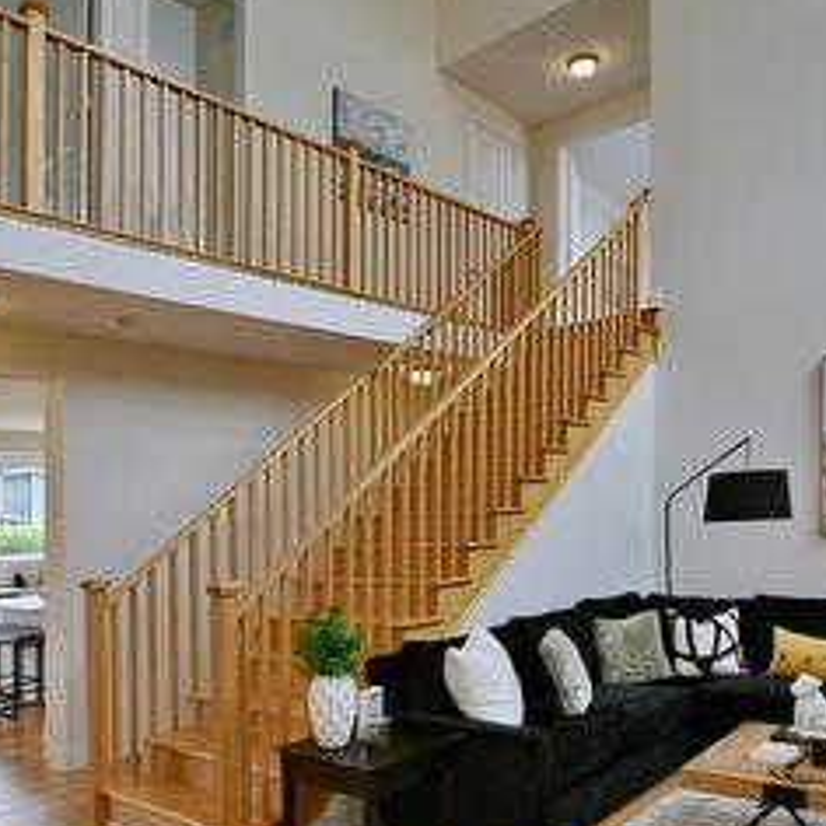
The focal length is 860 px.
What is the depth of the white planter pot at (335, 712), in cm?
325.2
